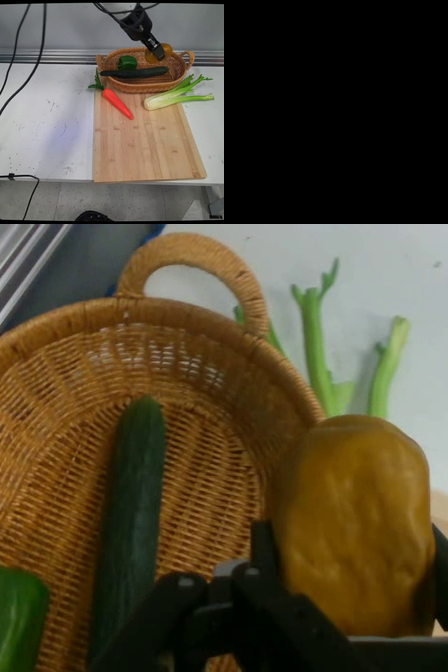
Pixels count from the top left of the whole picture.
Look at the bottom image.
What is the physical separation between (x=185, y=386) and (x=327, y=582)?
30.3 cm

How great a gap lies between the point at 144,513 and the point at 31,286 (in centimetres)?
21.1

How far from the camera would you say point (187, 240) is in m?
0.370

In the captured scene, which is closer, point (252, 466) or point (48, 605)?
point (48, 605)

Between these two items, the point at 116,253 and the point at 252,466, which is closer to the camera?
the point at 252,466

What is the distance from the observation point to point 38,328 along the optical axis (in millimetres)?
382

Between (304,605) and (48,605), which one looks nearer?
(304,605)

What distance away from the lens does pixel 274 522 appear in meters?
0.159

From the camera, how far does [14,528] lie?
0.389 meters

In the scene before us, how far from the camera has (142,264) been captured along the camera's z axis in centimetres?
38.0

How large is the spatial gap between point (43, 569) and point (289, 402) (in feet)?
0.648

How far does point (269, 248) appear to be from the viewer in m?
0.510

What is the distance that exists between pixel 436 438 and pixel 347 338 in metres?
0.112

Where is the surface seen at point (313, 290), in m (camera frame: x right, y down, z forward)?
(0.072, -0.128, 0.456)

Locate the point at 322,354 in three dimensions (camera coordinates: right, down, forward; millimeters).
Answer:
(77, -73, 438)

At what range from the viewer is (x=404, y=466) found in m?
0.150

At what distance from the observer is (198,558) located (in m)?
0.391

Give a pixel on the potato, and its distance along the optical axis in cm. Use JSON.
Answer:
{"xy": [354, 523], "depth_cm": 14.8}
